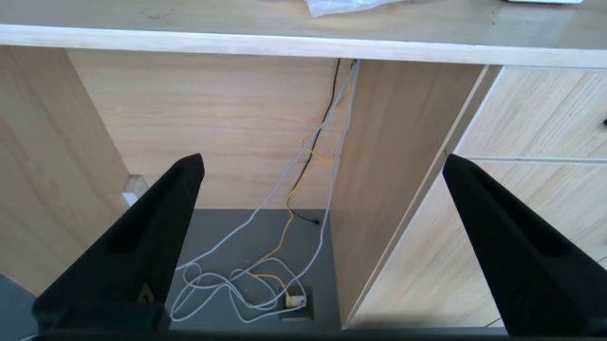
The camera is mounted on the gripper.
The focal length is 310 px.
If I'm looking through this camera, how far away is point (161, 105)? 905 mm.
Would point (106, 26) be farther from the viewpoint than point (410, 193)? Nope.
From point (161, 105), how far is point (386, 253)? 726 mm.
In this image, which is closer: point (309, 93) or point (386, 253)? Point (386, 253).
Distance of point (77, 144) from the lens? 829 mm.
So how far is point (512, 113) from point (410, 193)? 200 mm.
Would you say point (512, 113) sits under 470 mm away from the camera? Yep.
Between point (77, 144) and point (106, 26), what's the distance? 723 mm.
